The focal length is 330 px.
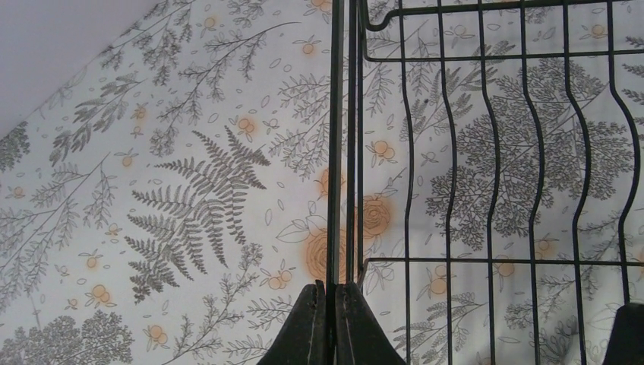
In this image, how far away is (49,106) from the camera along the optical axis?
28.8cm

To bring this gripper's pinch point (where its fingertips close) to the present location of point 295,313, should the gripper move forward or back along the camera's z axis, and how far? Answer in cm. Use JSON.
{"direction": "back", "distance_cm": 2.3}

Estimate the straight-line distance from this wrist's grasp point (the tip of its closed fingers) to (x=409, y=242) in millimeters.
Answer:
155

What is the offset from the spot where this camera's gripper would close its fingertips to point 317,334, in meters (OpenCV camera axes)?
(-0.003, -0.004, -0.030)

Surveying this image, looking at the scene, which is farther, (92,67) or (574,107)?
(92,67)

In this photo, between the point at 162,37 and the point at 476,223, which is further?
the point at 162,37

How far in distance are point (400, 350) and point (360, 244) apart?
0.080 metres

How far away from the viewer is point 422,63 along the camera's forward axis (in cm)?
24.7

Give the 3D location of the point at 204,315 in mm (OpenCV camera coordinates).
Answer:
(-92, 104, 253)

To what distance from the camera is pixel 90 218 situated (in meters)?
0.273

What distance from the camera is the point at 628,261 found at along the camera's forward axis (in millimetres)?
217

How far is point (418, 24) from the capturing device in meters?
0.250

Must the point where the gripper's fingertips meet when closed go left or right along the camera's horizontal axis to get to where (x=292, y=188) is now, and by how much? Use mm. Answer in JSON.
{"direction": "left", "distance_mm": 25}

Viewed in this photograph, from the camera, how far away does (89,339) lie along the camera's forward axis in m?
0.264

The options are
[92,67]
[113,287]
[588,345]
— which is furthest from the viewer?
[92,67]

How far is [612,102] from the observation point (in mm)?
227

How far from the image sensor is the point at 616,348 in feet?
0.524

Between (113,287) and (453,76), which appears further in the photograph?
(113,287)

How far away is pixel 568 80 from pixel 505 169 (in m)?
0.077

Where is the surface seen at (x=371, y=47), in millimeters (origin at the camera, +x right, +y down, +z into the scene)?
(38, -104, 254)

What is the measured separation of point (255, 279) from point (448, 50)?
0.741 feet

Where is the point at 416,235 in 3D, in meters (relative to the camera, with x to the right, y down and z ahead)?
(0.067, 0.039, 0.237)

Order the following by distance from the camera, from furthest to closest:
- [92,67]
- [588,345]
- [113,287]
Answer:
1. [92,67]
2. [113,287]
3. [588,345]

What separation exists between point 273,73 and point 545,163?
8.36 inches

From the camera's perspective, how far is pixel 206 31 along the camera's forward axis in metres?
0.274

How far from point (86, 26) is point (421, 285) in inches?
12.95

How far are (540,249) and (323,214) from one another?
0.153 meters
